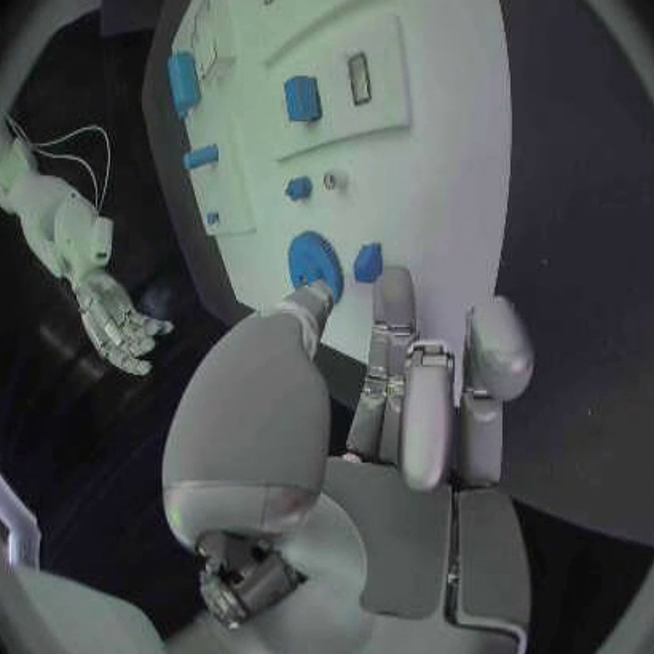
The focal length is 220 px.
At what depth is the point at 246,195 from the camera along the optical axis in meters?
0.214

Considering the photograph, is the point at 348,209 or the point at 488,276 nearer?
the point at 488,276

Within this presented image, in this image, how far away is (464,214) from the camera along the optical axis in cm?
9.9

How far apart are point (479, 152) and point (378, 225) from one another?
2.94 inches

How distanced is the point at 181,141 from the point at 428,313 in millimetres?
433

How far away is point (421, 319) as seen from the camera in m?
0.151

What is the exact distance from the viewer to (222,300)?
0.472 metres

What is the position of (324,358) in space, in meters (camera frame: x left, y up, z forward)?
(0.003, -0.033, 0.290)

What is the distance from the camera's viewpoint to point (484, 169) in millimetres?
81

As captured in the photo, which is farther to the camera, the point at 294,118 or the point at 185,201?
the point at 185,201

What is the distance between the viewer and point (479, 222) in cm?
9.5

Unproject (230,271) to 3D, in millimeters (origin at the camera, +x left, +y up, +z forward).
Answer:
(169, 78, 356)

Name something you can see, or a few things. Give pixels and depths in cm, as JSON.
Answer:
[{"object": "board", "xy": [429, 144], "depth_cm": 9.3}, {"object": "disc", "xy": [313, 260], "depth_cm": 18.4}]

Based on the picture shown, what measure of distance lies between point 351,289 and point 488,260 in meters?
0.111

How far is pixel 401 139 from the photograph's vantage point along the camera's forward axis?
10.1 cm

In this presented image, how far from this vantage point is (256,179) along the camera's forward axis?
0.194 m

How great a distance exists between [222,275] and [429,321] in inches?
15.24

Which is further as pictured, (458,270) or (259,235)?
(259,235)
